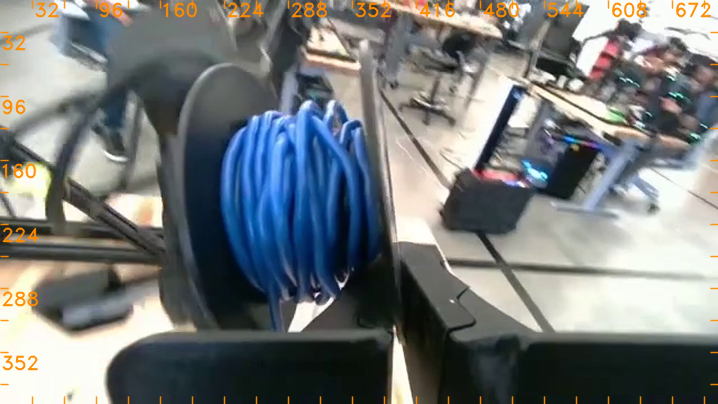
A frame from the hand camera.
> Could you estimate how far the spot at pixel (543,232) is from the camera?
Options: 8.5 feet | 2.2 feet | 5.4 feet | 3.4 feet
8.5 feet
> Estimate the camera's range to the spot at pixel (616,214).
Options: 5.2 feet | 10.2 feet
10.2 feet
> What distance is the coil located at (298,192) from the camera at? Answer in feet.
0.3 feet
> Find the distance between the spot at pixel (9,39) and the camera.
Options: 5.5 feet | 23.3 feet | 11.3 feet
11.3 feet
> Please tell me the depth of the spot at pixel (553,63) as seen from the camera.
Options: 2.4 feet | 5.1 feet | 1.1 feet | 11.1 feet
11.1 feet
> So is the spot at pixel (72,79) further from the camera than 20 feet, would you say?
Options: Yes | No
No
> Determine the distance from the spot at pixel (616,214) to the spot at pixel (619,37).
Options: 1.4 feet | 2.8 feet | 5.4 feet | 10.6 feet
5.4 feet
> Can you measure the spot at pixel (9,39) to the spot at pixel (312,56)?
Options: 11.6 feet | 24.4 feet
11.6 feet
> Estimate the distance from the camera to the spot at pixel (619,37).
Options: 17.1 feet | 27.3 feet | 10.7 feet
10.7 feet
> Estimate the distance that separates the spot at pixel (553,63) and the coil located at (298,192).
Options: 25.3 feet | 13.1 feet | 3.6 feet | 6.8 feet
13.1 feet
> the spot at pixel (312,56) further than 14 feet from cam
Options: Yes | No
No
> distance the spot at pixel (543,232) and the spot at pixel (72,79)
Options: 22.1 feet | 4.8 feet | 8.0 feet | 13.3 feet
13.3 feet
